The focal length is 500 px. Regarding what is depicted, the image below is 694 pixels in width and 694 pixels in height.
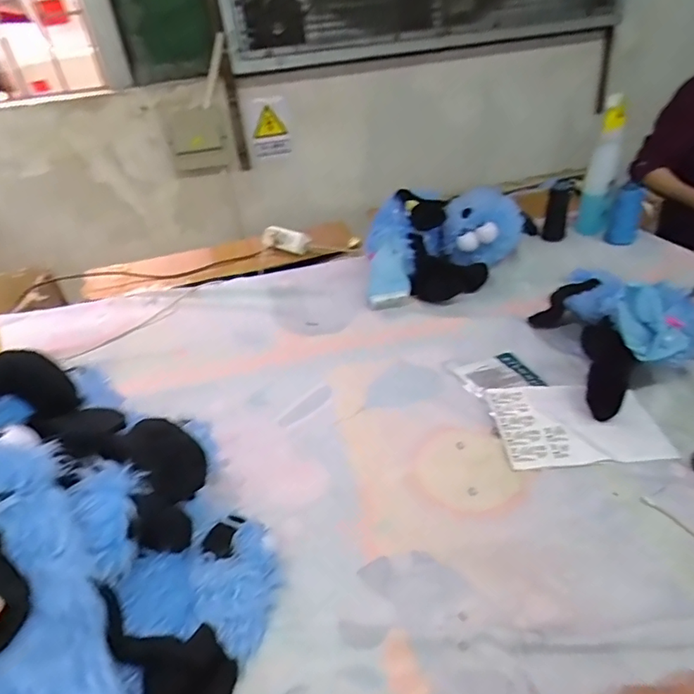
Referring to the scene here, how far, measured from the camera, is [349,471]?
531 mm

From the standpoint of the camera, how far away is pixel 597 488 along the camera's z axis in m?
0.483

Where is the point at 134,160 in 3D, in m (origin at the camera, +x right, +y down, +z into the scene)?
(-0.695, -0.610, 1.642)

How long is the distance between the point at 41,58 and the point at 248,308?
1.378 metres

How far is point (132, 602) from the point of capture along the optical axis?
380 mm

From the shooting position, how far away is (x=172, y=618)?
14.93 inches

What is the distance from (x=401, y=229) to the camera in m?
0.827

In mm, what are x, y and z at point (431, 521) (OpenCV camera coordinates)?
(81, 167, 478)

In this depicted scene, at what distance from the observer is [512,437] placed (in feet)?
1.787

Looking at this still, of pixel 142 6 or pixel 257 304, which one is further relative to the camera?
pixel 142 6

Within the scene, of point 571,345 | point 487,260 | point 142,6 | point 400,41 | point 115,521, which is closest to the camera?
point 115,521

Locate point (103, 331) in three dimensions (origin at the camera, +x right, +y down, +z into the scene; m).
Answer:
(-0.427, -0.026, 0.877)

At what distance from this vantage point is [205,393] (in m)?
0.699

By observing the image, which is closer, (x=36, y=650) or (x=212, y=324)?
(x=36, y=650)

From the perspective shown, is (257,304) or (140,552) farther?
(257,304)

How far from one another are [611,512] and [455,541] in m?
0.148

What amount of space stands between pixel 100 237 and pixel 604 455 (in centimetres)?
174.3

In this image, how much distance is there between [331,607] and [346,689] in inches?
2.48

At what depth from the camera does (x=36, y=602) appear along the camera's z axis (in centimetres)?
30.5

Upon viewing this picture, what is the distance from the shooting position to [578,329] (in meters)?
0.695

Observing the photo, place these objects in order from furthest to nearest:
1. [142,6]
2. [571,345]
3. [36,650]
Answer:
[142,6] > [571,345] > [36,650]

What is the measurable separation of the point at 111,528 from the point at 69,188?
1.626 m

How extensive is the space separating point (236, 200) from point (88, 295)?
0.740 meters
